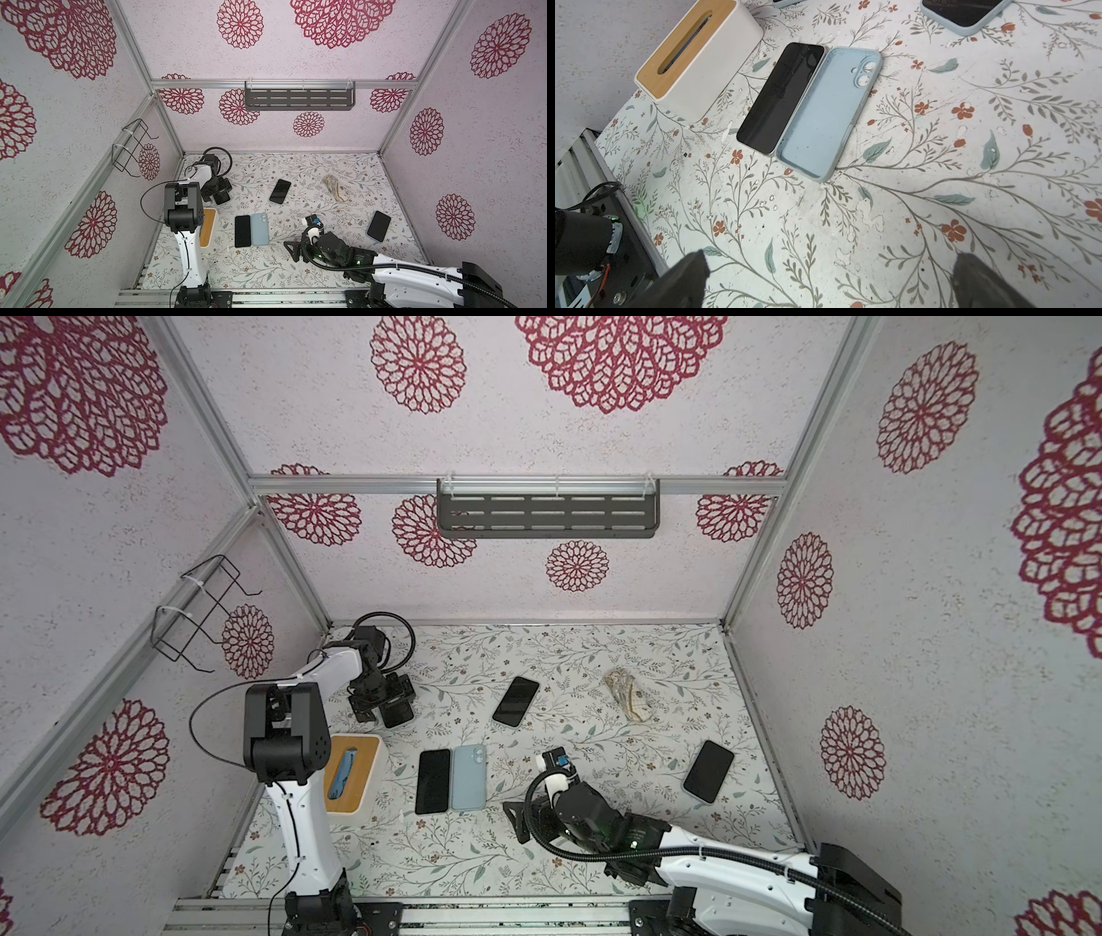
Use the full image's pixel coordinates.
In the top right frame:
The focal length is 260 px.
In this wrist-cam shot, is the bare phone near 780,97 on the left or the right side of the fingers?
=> left
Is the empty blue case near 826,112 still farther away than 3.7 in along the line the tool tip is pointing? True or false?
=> True
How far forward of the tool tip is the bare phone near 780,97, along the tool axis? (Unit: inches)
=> Around 9.5 in forward.
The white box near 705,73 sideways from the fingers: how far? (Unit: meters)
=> Roughly 0.183 m left for the white box near 705,73.
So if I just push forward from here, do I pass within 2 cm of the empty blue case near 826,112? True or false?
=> False
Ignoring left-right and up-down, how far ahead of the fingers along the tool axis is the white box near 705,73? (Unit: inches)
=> Roughly 11.6 in ahead of the tips.
